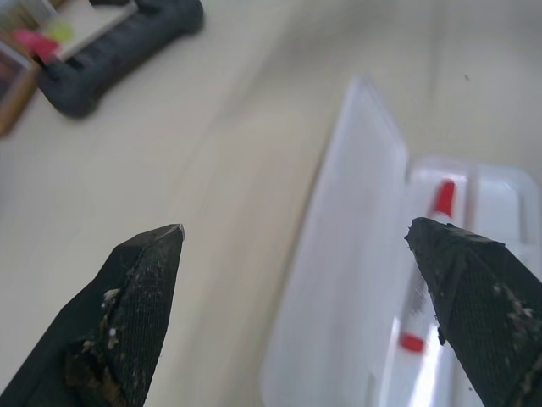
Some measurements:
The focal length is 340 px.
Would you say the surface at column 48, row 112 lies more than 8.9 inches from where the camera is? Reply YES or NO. YES
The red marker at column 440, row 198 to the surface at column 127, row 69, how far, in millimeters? About 376 millimeters
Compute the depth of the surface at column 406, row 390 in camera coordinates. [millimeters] About 196 millimeters
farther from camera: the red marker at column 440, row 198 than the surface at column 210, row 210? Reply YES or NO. NO
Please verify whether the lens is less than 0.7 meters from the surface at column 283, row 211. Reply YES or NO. YES
